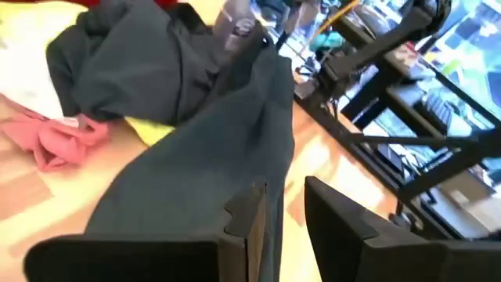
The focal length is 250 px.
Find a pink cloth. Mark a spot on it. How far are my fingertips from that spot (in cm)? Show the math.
Where the fingertips would meet: pixel (276, 188), depth ≈ 11.0 cm
Pink cloth: pixel (59, 143), depth ≈ 30.3 cm
Ahead = object depth − fingertip depth = 30.3 − 11.0 = 19.3 cm
Right of the fingertips ≈ -24.3 cm
Down from the fingertips ≈ -1.9 cm
Total distance = √(ahead² + right² + down²) = √(19.3² + (-24.3)² + (-1.9)²) = 31.1 cm
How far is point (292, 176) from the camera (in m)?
0.530
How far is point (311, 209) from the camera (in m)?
0.089
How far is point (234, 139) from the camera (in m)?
0.384
